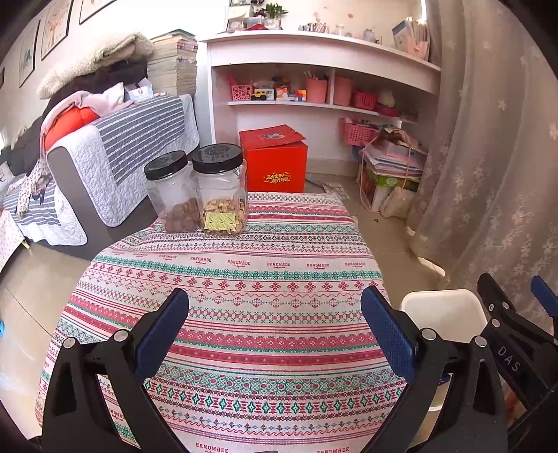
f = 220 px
Measured from the camera, the point at (308, 137) is 112.4 centimetres away.
The distance from the point at (253, 371) to the point at (290, 72) is 114.5 centimetres.
In the comparison between the point at (260, 277) and the point at (290, 72), the closer to the camera is the point at (260, 277).
